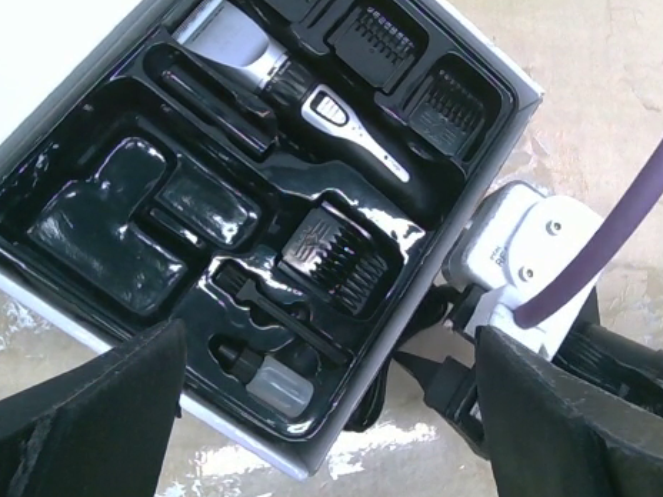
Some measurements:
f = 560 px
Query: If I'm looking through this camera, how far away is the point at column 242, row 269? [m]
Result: It's about 0.290m away.
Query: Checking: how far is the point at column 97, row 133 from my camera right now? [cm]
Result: Maybe 29.9cm.
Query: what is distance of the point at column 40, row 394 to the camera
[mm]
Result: The depth is 96mm.
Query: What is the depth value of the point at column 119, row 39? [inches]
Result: It's 11.1in away.
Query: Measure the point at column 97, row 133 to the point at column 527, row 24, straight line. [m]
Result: Roughly 0.325m in a straight line.
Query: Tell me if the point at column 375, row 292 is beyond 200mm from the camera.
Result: Yes
